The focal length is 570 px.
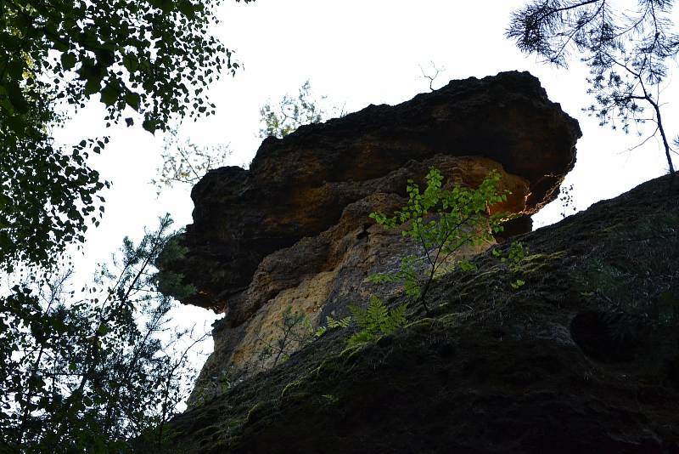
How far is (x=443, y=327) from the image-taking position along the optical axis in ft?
16.5

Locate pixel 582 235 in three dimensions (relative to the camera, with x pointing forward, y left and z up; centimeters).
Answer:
(674, -287, -11)

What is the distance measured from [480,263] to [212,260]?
10.8m

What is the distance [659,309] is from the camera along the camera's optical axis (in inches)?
128

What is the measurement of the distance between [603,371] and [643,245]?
93 cm

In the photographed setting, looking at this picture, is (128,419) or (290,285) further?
(290,285)

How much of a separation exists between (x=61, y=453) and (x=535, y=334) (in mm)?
3879

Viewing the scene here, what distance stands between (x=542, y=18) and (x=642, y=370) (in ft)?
12.0

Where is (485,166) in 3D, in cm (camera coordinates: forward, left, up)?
(1377, -350, 146)

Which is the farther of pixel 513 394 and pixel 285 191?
pixel 285 191

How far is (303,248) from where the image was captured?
47.9 ft

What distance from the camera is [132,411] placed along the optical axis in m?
6.10

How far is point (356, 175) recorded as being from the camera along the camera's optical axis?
14.7 metres

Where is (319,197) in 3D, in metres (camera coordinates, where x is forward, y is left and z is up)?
(14.78, 0.52, 0.76)

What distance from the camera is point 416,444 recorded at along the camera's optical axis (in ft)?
12.8

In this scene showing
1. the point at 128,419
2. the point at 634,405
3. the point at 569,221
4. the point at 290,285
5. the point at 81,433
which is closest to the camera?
the point at 634,405

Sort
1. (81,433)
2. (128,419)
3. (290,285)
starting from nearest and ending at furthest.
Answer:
(81,433)
(128,419)
(290,285)

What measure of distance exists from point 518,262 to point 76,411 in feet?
15.0

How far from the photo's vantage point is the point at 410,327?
5.23 meters

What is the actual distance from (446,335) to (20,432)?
3.62 metres

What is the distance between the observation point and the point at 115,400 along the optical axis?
563cm

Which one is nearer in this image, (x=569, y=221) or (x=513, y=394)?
(x=513, y=394)

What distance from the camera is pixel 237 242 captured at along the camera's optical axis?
51.7ft
